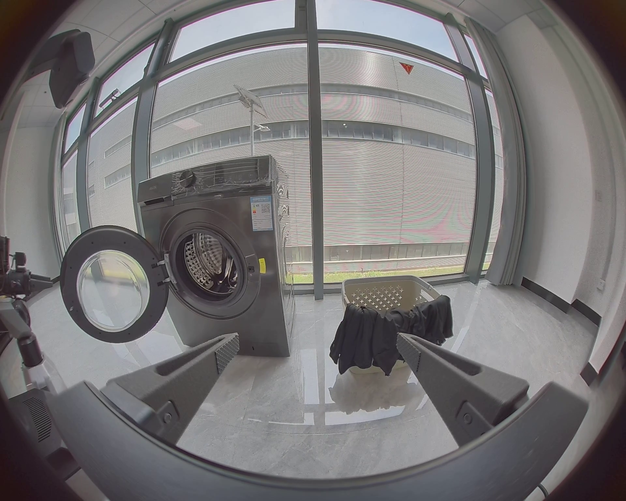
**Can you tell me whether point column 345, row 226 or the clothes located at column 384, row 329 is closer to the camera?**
the clothes located at column 384, row 329

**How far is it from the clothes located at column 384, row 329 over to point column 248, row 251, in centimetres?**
50.8 centimetres

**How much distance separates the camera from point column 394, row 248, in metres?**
1.260 metres

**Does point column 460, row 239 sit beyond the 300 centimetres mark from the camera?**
no

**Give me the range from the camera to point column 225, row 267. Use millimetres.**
644 millimetres

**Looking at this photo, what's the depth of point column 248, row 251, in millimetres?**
547 millimetres

